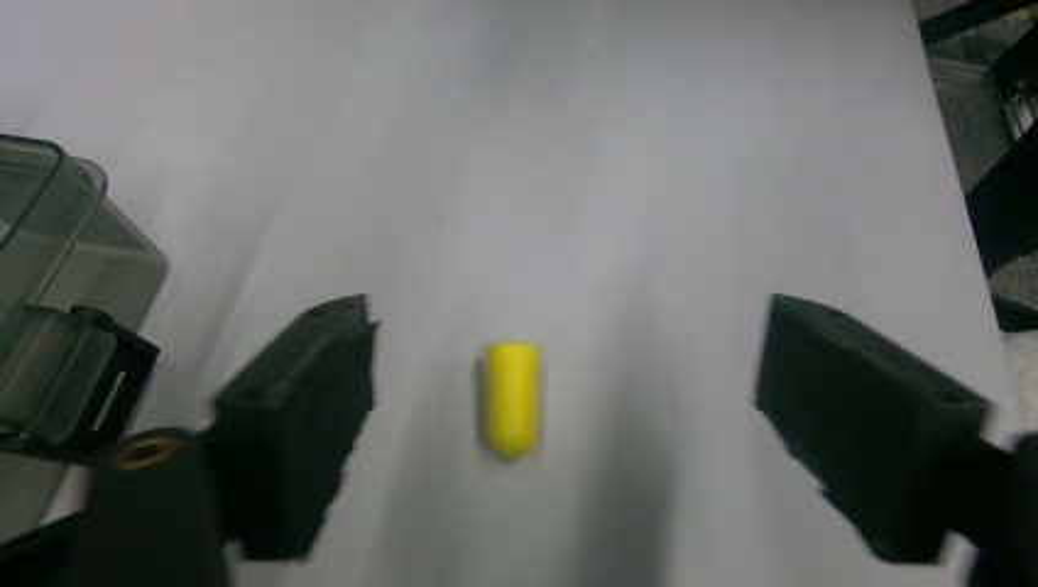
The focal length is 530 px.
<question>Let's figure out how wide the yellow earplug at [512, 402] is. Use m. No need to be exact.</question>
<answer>roughly 0.01 metres</answer>
